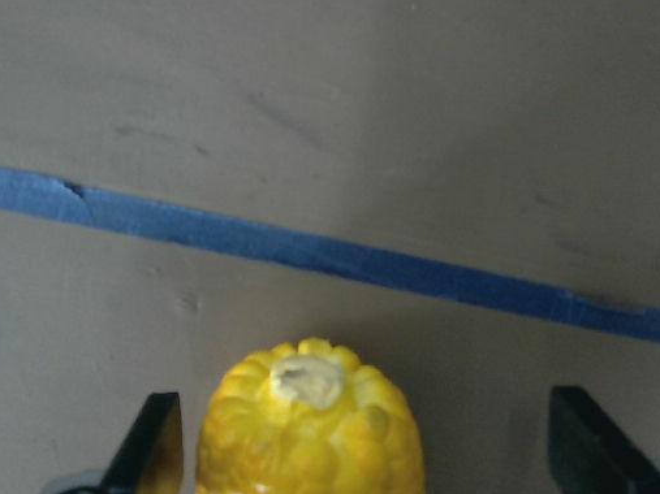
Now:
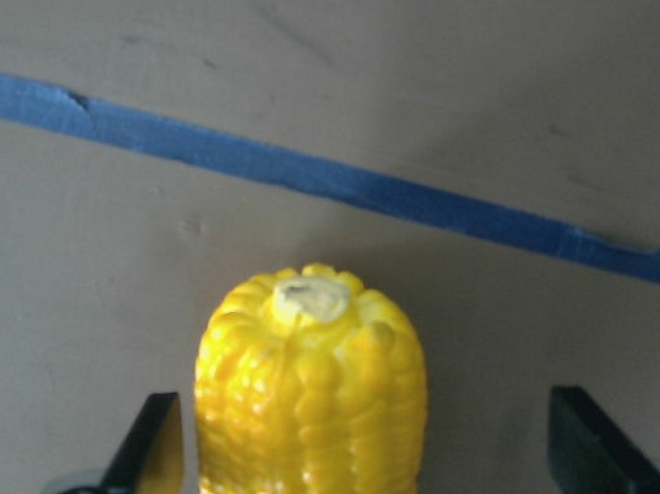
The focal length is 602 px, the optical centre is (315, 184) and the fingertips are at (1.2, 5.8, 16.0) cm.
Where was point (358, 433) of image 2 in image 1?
out of view
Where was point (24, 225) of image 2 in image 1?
[24, 309]
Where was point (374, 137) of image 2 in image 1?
[364, 212]
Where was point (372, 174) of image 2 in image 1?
[364, 248]
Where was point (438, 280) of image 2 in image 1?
[432, 345]
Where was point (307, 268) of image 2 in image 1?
[303, 344]
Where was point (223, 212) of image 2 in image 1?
[218, 289]
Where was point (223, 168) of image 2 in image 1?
[217, 247]
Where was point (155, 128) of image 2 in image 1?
[150, 212]
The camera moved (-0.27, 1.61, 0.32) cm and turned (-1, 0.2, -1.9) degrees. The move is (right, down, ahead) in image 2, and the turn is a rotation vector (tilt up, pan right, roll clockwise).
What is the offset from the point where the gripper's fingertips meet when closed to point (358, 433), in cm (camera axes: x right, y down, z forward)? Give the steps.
Same point in image 1: out of view, so can't triangulate
Depth by eye ≈ 11.8 cm
Right of the camera = (x - centre x) * depth / focal length = (358 - 315) * 11.8 / 602 = 0.8 cm
Down from the camera = (y - centre y) * depth / focal length = (433 - 184) * 11.8 / 602 = 4.9 cm
From the fingertips = (right, down, depth) - fingertips = (0.8, 4.9, 11.8) - (1.2, 5.8, 16.0) = (-0.4, -0.9, -4.2) cm
Between the fingers? maybe
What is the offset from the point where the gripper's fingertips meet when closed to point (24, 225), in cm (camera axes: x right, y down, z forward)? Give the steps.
Same point in image 1: (24, 309)
Lens distortion: small
With the camera's turn undone = (24, 309) rotated by (1, -0.2, 1.9) degrees = (19, 289)
Parallax in y = 289 - 225 = 64 px
Pixels from centre = 289 - 184 = 105 px
Depth = (focal length * move down - pixels from centre * move ahead) / parallax = (602 * 1.61 - 105 * 0.32) / 64 = (969.22 - 33.6) / 64 = 935.62 / 64 = 14.6 cm
Right of the camera = (x - centre x) * depth / focal length = (24 - 315) * 14.6 / 602 = -7.1 cm
Down from the camera = (y - centre y) * depth / focal length = (225 - 184) * 14.6 / 602 = 1.0 cm
From the fingertips = (right, down, depth) - fingertips = (-7.1, 1.0, 14.6) - (1.2, 5.8, 16.0) = (-8.3, -4.8, -1.4) cm
Between the fingers? no
